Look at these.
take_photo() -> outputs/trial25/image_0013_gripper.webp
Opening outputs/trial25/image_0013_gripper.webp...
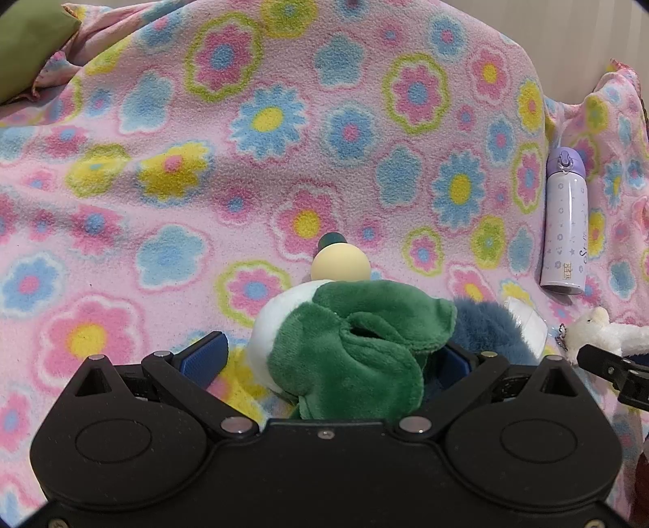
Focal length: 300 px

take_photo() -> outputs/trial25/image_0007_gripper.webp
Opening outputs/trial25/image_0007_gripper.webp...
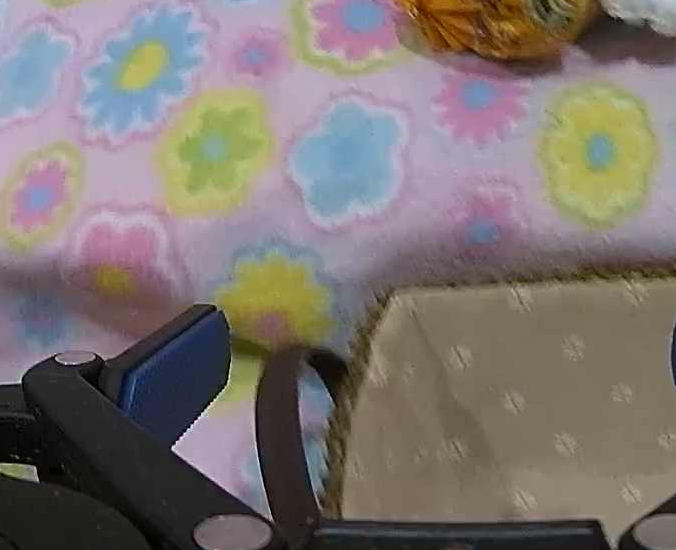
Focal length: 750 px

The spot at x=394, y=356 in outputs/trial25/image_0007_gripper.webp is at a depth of 11 inches.
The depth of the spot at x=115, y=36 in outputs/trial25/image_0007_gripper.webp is 14 inches.
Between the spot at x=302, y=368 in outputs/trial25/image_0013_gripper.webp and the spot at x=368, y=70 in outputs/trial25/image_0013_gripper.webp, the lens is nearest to the spot at x=302, y=368 in outputs/trial25/image_0013_gripper.webp.
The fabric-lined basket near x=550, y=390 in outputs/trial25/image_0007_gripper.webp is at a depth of 12 inches.
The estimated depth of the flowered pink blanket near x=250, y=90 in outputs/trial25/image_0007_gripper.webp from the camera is 13 inches.
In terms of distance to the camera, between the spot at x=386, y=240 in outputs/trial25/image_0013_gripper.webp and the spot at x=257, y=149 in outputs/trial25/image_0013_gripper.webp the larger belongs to the spot at x=386, y=240 in outputs/trial25/image_0013_gripper.webp.
